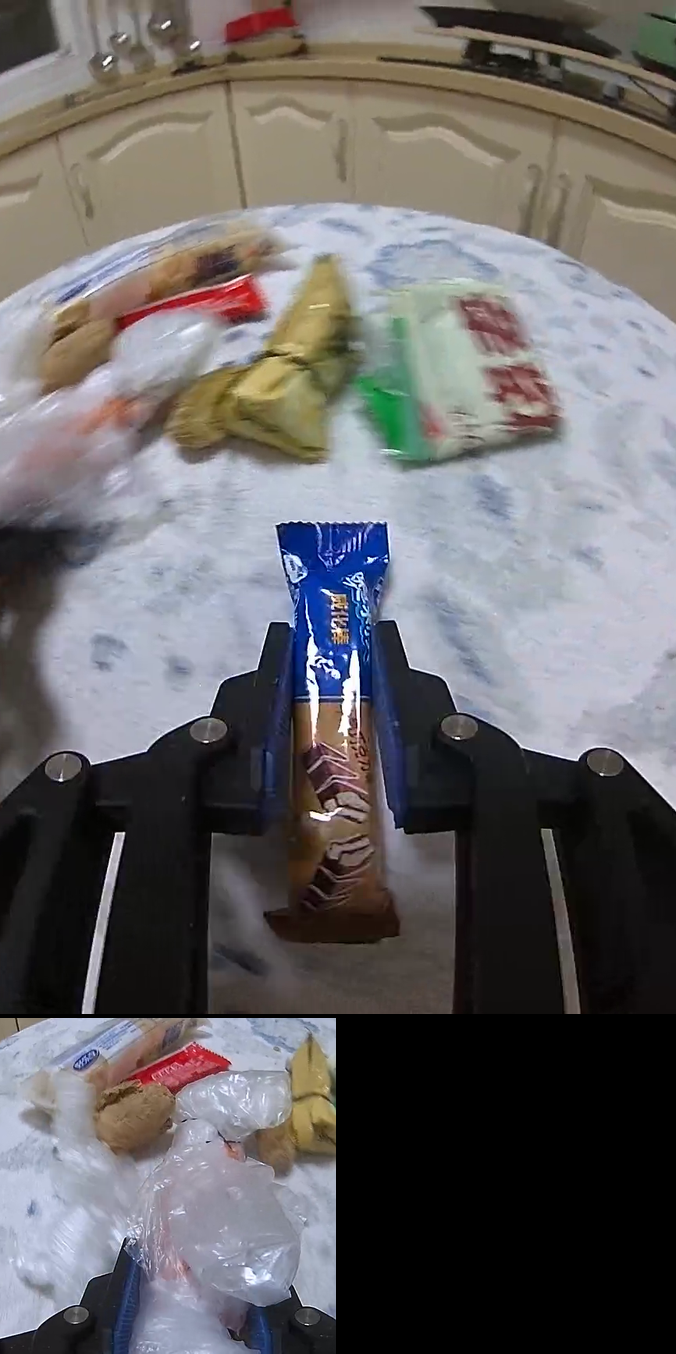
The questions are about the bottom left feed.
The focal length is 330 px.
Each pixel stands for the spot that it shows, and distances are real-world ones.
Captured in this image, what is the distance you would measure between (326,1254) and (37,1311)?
0.109m

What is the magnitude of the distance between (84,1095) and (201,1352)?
12.4 cm

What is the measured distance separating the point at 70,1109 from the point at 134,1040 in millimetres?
60

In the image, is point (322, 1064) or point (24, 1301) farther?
point (322, 1064)

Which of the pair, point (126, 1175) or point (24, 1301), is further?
point (126, 1175)

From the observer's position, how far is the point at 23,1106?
172mm

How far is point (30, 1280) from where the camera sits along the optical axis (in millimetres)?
112

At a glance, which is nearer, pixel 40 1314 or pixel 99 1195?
pixel 40 1314

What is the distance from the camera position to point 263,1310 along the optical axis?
8.3 centimetres

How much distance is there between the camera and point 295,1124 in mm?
144

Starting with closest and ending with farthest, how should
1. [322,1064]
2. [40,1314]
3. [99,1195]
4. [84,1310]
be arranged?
[84,1310], [40,1314], [99,1195], [322,1064]

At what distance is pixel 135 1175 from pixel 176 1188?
0.133 feet

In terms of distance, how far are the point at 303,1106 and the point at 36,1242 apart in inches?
5.06

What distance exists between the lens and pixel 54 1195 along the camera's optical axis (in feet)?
0.446

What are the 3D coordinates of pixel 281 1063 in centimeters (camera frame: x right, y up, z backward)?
(7.4, 8.0, -20.5)

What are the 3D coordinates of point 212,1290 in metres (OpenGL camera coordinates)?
(0.012, -0.028, -0.089)

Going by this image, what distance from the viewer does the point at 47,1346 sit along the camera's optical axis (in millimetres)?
69

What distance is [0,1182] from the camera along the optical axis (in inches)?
5.51

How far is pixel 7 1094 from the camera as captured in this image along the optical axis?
179 millimetres

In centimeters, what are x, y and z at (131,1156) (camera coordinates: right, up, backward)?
(-1.7, 1.3, -15.3)

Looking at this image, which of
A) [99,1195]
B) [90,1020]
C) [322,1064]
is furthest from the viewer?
[90,1020]

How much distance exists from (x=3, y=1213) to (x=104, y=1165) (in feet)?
0.157

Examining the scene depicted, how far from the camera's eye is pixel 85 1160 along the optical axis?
143 millimetres
